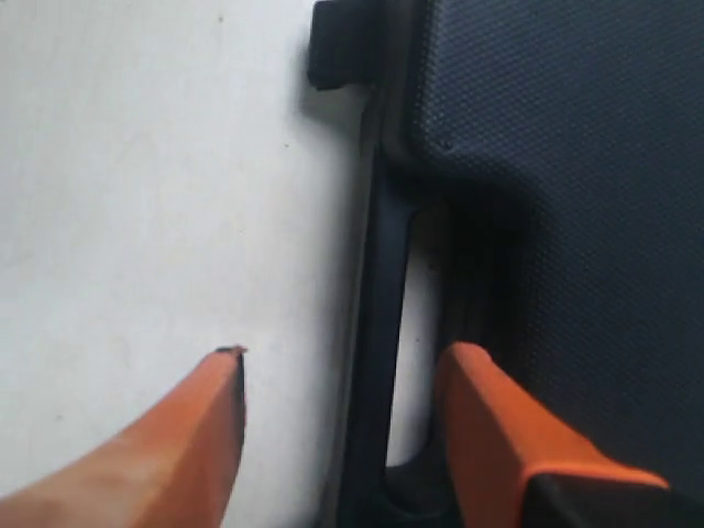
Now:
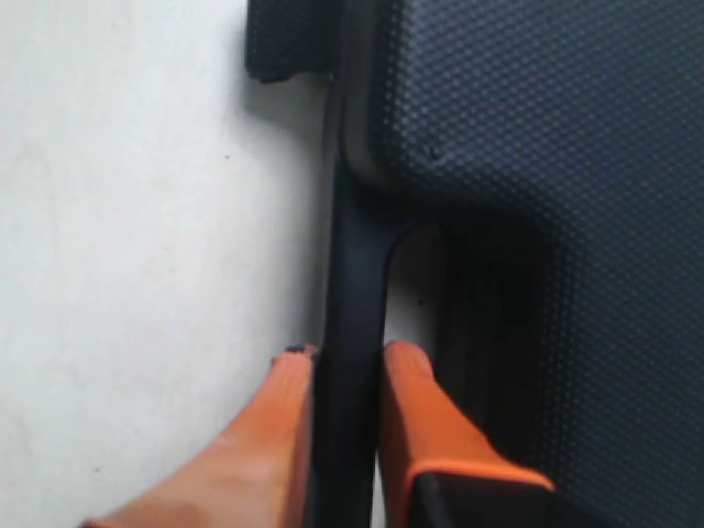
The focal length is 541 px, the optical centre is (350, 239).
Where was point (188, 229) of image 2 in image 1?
[255, 201]
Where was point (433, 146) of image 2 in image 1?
[447, 140]
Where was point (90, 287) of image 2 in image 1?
[182, 241]
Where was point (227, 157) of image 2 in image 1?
[287, 146]
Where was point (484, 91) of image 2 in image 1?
[481, 105]
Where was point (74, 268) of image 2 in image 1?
[171, 226]
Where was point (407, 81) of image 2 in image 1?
[428, 97]
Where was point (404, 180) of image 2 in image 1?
[423, 166]
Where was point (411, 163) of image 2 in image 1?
[431, 151]
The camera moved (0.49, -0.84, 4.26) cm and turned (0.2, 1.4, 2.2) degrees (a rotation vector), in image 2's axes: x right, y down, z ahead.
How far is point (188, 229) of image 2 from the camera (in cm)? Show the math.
Match in image 1: (255, 201)
Lens distortion: small
With the camera's turn undone = (255, 201) rotated by (-0.2, -1.4, -2.2) degrees = (240, 207)
Shift in x = 240 - 188 = 52 px
Pixels from centre = 240 - 350 = -110 px
Depth = (focal length · move right - pixels from centre · move ahead) / shift = (541 · 0.49 - (-110) · 4.26) / 52 = (265.09 - (-468.6)) / 52 = 733.69 / 52 = 14.1 cm
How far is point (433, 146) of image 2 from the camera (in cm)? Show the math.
Match in image 1: (447, 140)
Lens distortion: small
With the camera's turn undone = (447, 140) rotated by (-0.2, -1.4, -2.2) degrees = (430, 139)
Shift in y = 139 - 146 = -7 px, too small to triangulate
Estimated depth ≈ 9.5 cm
